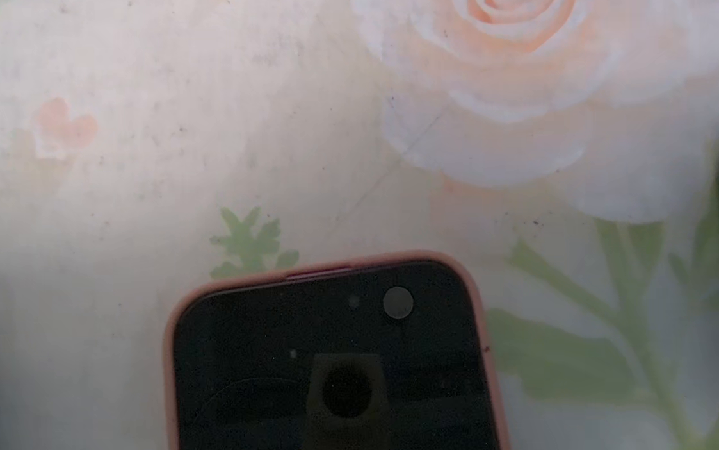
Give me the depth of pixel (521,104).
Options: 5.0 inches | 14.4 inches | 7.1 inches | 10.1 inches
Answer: 5.0 inches
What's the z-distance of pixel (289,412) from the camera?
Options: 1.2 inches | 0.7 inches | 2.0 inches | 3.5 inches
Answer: 3.5 inches
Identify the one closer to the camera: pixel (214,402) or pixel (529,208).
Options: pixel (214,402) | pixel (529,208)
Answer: pixel (214,402)
